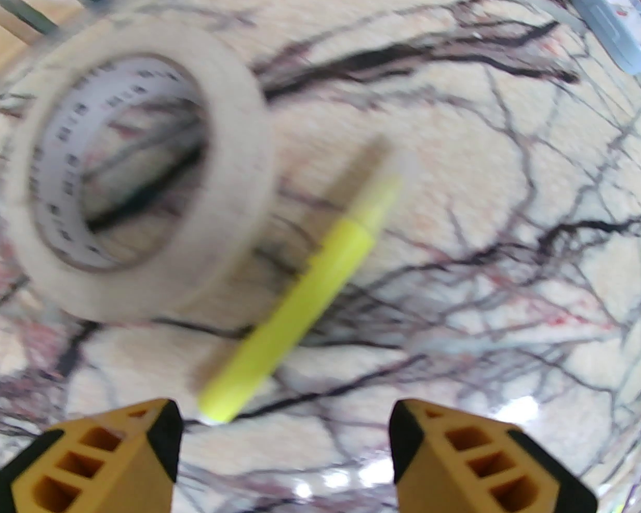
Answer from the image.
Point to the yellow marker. (301, 297)
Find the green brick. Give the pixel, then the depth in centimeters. The camera can't see the green brick from here.
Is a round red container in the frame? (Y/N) N
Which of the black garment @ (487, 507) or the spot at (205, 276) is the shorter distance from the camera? I can't find the black garment in this picture.
